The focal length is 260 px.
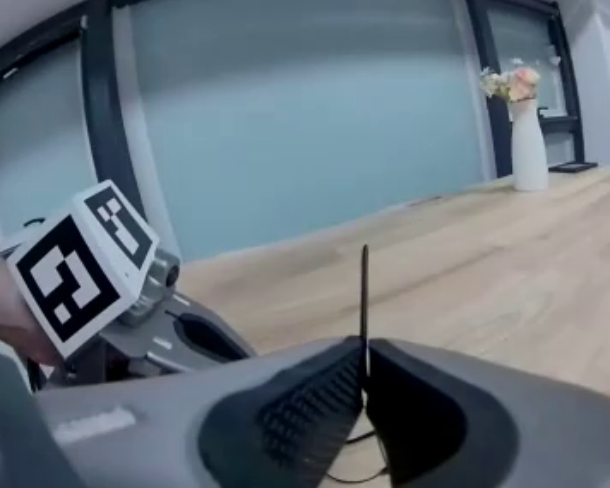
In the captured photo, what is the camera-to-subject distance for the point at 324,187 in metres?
1.035

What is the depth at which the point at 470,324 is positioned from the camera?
211 millimetres

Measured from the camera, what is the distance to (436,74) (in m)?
0.950

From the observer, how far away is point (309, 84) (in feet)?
3.001

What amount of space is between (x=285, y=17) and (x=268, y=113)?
0.412 metres

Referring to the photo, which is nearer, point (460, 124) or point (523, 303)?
point (523, 303)

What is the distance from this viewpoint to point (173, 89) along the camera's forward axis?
33.85 inches

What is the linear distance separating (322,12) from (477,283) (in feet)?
3.799

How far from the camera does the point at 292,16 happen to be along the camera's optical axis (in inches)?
32.44

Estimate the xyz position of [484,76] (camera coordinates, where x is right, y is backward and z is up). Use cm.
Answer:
(43.5, -46.7, 42.1)

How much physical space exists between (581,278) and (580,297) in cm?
3.9

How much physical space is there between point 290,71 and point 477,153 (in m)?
0.994

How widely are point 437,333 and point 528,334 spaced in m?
0.083

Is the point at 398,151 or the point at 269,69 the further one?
the point at 398,151

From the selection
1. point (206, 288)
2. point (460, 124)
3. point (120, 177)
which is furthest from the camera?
point (460, 124)

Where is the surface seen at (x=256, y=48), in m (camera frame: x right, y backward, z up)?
(-0.219, -0.851, 0.740)

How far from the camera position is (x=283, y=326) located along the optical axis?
1.043ft

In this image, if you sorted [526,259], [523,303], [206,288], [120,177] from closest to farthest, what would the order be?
1. [523,303]
2. [526,259]
3. [206,288]
4. [120,177]

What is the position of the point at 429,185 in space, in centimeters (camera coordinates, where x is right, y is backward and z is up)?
(57.7, -109.5, 27.0)

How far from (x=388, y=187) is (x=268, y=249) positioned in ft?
2.166

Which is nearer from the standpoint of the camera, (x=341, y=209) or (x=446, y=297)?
(x=446, y=297)

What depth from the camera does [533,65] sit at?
97.8 cm

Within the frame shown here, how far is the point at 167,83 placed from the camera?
2.784ft
